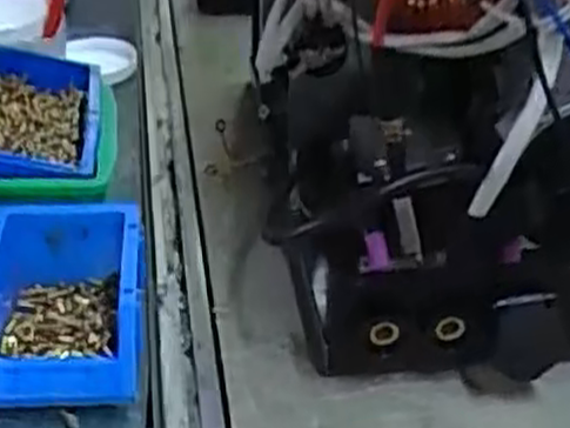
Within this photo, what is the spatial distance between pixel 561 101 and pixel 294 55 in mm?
205

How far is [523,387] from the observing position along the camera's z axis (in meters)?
0.65

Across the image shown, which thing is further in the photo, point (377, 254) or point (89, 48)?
point (89, 48)

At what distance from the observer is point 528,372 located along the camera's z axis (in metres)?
0.66

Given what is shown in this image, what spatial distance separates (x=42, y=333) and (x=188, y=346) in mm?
111

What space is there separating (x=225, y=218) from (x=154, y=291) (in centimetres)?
11.0

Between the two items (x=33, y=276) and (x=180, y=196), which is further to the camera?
(x=180, y=196)

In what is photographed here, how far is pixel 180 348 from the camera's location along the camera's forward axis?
0.68 metres

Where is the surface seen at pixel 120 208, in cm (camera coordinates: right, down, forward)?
(-11.9, -0.4, 66.0)

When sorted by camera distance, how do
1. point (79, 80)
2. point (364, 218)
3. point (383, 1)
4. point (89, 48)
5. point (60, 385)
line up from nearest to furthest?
point (60, 385), point (383, 1), point (364, 218), point (79, 80), point (89, 48)

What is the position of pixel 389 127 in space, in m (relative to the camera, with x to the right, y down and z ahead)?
(0.074, -0.061, 0.662)

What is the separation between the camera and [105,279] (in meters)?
0.67

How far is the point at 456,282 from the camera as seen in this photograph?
603 mm

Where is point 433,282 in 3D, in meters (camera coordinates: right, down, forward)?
(0.096, 0.045, 0.600)

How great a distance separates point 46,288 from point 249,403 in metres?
0.17

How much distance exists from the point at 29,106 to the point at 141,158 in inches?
5.49

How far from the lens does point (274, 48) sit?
2.386ft

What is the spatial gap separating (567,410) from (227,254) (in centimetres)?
28.3

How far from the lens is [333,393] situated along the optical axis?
64.8 centimetres

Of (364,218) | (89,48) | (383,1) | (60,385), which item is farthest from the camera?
(89,48)

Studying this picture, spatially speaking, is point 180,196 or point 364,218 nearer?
point 364,218

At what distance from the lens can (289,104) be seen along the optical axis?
0.82 metres

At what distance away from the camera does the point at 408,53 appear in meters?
0.67
